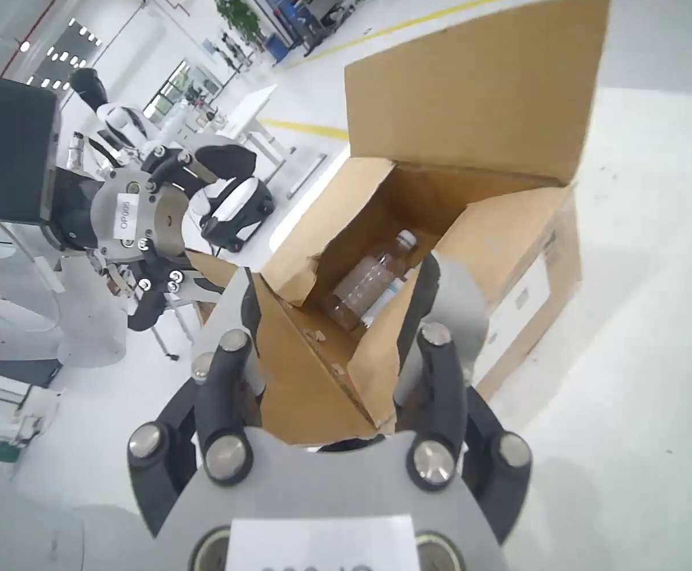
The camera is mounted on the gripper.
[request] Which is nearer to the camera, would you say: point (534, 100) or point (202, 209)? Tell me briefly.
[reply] point (534, 100)
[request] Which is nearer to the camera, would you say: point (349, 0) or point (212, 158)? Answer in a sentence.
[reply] The closer one is point (212, 158).
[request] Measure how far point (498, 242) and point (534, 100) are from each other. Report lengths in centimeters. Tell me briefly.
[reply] About 10.5 centimeters.
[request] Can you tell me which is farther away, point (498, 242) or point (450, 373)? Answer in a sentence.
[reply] Point (498, 242) is deeper.
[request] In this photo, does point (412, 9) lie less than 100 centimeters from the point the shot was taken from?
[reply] no
